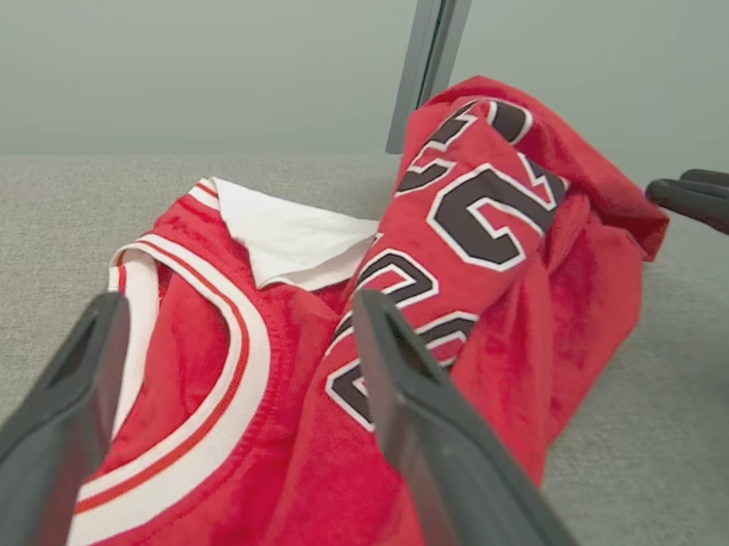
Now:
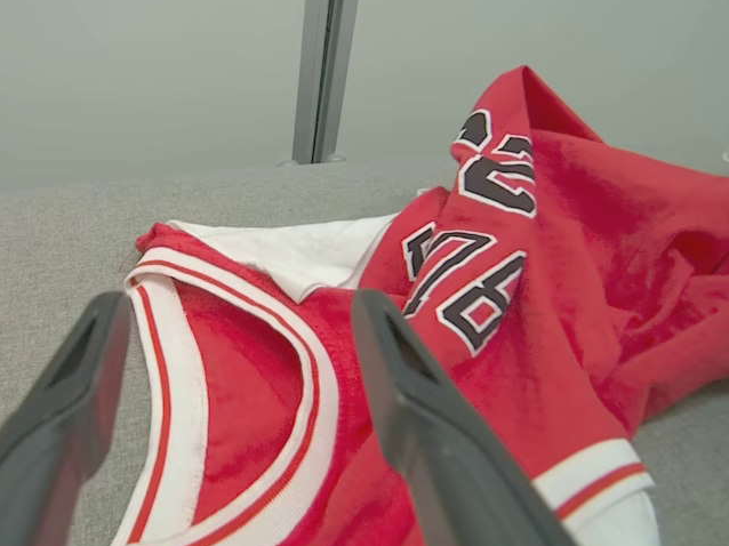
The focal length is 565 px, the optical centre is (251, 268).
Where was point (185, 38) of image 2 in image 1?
[296, 22]
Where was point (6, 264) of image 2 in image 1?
[133, 219]
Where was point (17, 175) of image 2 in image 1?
[120, 144]
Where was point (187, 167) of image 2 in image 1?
[282, 150]
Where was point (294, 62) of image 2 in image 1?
[400, 53]
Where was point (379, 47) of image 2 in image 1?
[489, 44]
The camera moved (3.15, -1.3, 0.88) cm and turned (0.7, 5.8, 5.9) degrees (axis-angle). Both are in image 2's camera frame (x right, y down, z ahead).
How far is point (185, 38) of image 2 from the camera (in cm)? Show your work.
Match in image 1: (296, 22)
Lens distortion: small
Corrected for the turn = (296, 22) rotated by (-0.7, -5.8, -5.9) degrees = (214, 30)
Disparity in x = 214 - 185 = 29 px
Pixels from centre = 214 - 251 = -37 px
Depth = (focal length × move right - pixels from centre × move ahead) / disparity = (565 × 3.15 - (-37) × 0.88) / 29 = (1779.75 - (-32.56)) / 29 = 1812.31 / 29 = 62.5 cm
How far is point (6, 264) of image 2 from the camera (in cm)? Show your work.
Match in image 1: (133, 219)
Lens distortion: small
Corrected for the turn = (133, 219) rotated by (-0.7, -5.8, -5.9) degrees = (68, 240)
Disparity in x = 68 - 6 = 62 px
Pixels from centre = 68 - 251 = -183 px
Depth = (focal length × move right - pixels from centre × move ahead) / disparity = (565 × 3.15 - (-183) × 0.88) / 62 = (1779.75 - (-161.04)) / 62 = 1940.79 / 62 = 31.3 cm
